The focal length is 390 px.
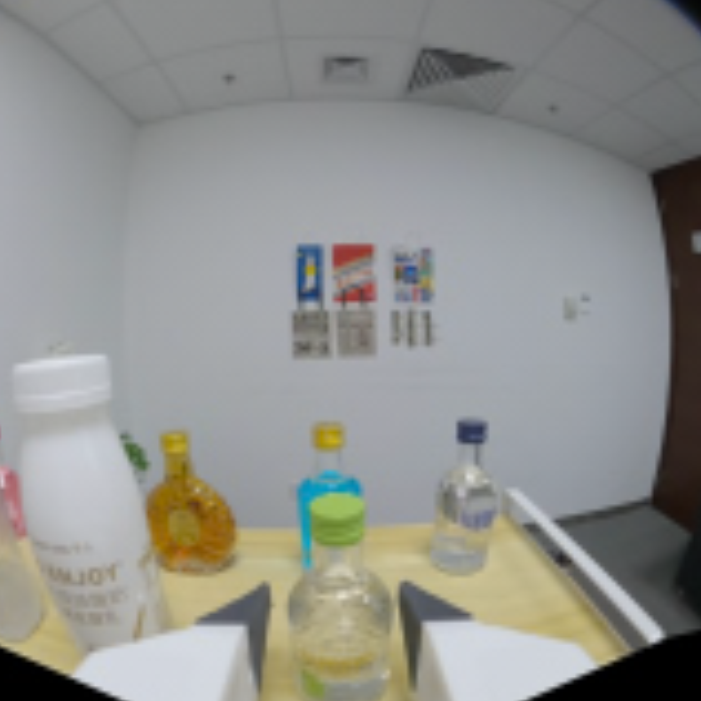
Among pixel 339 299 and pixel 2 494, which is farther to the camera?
pixel 339 299

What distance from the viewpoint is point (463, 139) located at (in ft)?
6.281

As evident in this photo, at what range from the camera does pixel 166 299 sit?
1.836 m

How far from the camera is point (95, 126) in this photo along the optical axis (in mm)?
1341

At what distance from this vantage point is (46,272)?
115.6 cm

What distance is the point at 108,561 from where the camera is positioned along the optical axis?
0.323 ft

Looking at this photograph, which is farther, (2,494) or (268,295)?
(268,295)

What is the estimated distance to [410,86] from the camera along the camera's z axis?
67.86 inches

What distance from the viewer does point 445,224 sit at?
6.317 ft

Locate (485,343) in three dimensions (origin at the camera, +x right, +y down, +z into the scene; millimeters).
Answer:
(714, -49, 1967)

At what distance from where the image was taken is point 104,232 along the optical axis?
62.67 inches

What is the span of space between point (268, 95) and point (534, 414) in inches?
91.50

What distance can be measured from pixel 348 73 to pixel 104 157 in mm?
1301

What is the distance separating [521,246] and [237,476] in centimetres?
199.3

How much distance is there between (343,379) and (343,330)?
242 mm

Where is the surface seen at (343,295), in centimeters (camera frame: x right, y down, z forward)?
(-3.0, -27.7, 190.7)

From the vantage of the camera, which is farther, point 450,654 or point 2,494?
point 2,494
